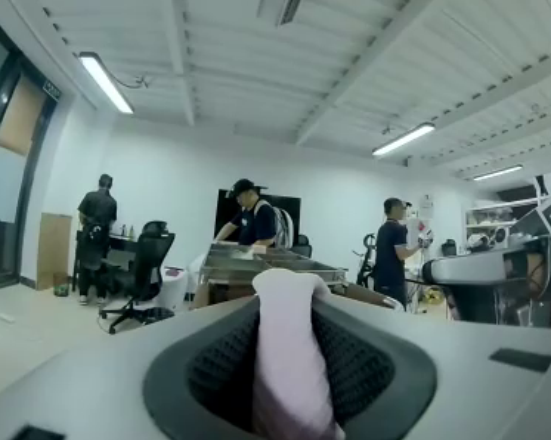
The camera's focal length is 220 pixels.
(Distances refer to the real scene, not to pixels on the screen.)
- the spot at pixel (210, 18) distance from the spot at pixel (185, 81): 2.9 ft
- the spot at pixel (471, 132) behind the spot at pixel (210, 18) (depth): 5.0 ft
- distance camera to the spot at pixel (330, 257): 13.5 ft
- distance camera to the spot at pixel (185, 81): 7.2 ft
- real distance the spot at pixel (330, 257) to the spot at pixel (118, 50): 14.7 ft
